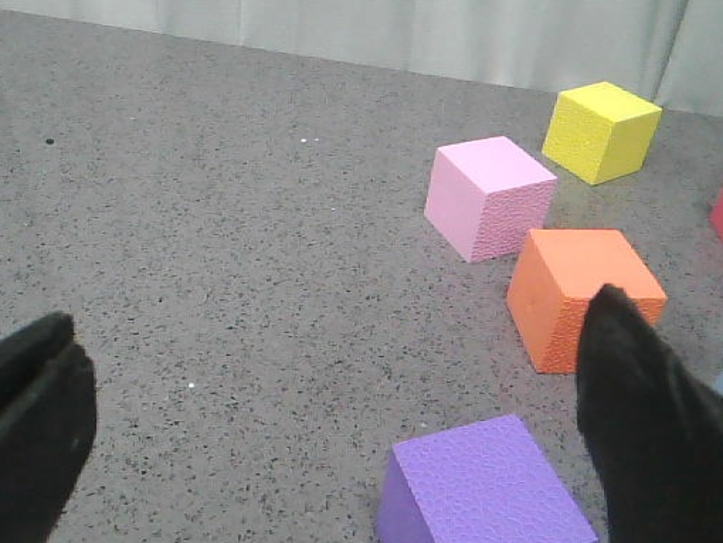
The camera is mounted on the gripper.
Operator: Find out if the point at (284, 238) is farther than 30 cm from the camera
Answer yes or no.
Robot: yes
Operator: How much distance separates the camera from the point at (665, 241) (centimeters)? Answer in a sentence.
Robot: The distance from the camera to the point at (665, 241) is 53.2 cm.
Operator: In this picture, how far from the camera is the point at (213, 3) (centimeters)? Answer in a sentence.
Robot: Seen from the camera, the point at (213, 3) lies at a depth of 71.3 cm.
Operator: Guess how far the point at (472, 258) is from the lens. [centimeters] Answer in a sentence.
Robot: The point at (472, 258) lies at roughly 48.3 cm from the camera.
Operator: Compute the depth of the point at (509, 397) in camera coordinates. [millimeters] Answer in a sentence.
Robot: From the lens, the point at (509, 397) is about 395 mm away.
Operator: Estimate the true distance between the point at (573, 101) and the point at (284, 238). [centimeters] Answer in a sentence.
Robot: Between the point at (573, 101) and the point at (284, 238), the distance is 27.4 cm.
